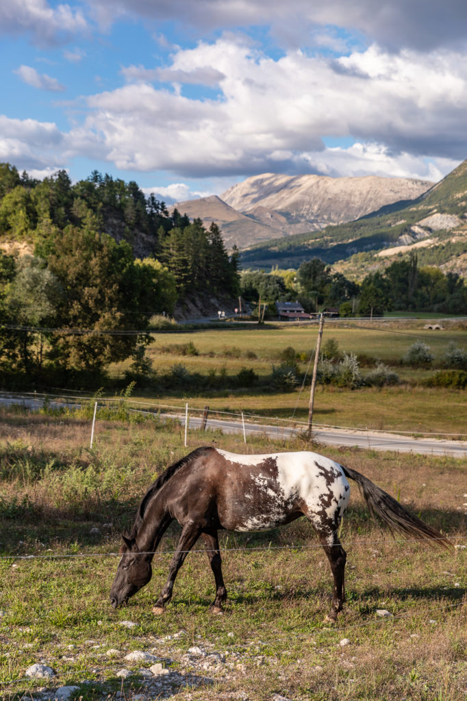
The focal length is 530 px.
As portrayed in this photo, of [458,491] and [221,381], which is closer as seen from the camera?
[458,491]

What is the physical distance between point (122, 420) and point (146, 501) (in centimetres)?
2134

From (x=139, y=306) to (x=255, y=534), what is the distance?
44.8m

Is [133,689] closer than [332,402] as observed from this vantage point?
Yes

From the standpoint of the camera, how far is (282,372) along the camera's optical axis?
55.7m

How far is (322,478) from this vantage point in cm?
742

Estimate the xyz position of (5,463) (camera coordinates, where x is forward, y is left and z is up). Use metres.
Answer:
(13.87, 5.97, -2.96)

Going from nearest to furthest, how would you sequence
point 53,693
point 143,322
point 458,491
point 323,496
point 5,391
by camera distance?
point 53,693 < point 323,496 < point 458,491 < point 5,391 < point 143,322

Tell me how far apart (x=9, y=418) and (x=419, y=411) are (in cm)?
3215

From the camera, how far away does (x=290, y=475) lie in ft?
24.5

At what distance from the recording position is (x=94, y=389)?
47562mm

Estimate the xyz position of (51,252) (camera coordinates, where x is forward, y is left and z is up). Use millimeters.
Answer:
(50562, 17335, 9304)

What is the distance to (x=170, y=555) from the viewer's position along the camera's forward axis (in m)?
9.55

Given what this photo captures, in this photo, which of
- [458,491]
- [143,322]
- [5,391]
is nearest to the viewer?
[458,491]

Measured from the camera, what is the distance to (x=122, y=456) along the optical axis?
15.6 metres

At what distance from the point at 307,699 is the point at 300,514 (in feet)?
9.34

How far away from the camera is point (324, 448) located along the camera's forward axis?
84.6ft

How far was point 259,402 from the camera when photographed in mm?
46656

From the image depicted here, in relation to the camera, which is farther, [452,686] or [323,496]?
[323,496]

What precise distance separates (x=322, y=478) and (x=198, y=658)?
2.78 metres

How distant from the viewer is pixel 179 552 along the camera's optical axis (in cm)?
744

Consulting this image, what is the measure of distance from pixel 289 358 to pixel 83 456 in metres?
56.4

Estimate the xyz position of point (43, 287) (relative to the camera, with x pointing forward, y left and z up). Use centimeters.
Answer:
(4531, 1624, 535)
